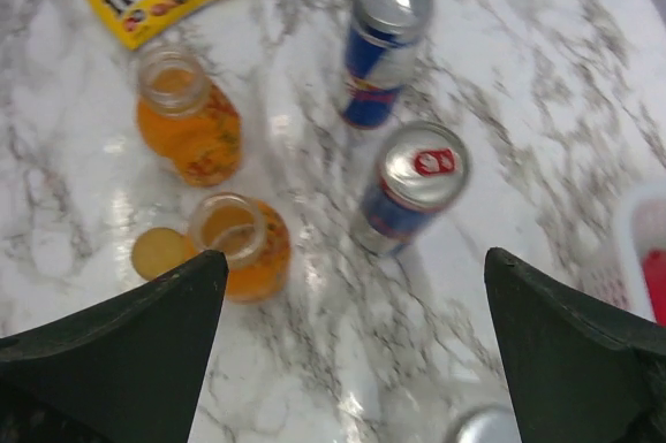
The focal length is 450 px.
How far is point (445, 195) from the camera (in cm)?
24.2
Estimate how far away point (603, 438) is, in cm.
7.4
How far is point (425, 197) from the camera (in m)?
0.240
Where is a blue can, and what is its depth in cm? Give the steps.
Location: (393, 0)
Endpoints: (347, 43), (417, 53)
Size in pixels = sqrt((417 - 347)^2 + (53 - 43)^2) = 71 px
Physical size ≈ 4.7 cm
Distance from the camera = focal length * physical size / size in pixels = 450 * 4.7 / 71 = 29.8 cm
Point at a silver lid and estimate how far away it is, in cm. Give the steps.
Location: (423, 158)
Endpoints: (393, 133), (456, 196)
Size in pixels = sqrt((456 - 393)^2 + (196 - 133)^2) = 89 px
Physical size ≈ 4.8 cm
Distance from the camera = focal length * physical size / size in pixels = 450 * 4.8 / 89 = 24.3 cm
